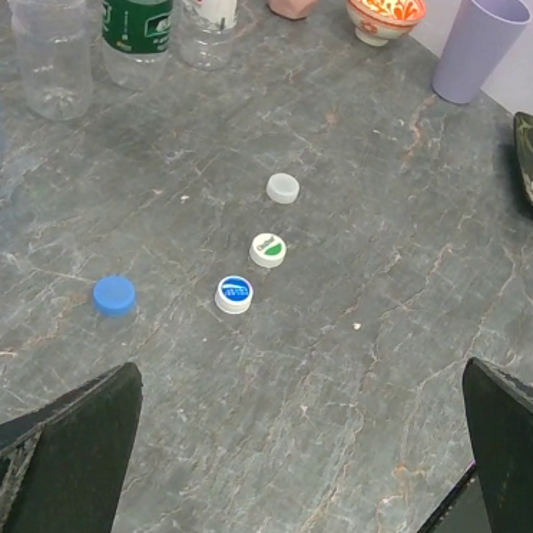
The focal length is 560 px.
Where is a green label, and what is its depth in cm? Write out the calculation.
Position in the image: (135, 27)
Opposite edges: (104, 20), (169, 26)
Span in the image = sqrt((169 - 104)**2 + (26 - 20)**2) = 65 px
Real span ~ 6.2 cm
Distance = focal length * real span / span in the image = 560 * 6.2 / 65 = 53.4 cm
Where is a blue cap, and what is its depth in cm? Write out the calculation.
Position in the image: (113, 293)
Opposite edges: (93, 296), (135, 296)
Span in the image = 135 - 93 = 42 px
Real span ~ 3.2 cm
Distance = focal length * real span / span in the image = 560 * 3.2 / 42 = 42.7 cm
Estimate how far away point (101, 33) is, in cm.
64.1
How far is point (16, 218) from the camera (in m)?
0.470
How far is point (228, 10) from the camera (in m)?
0.599
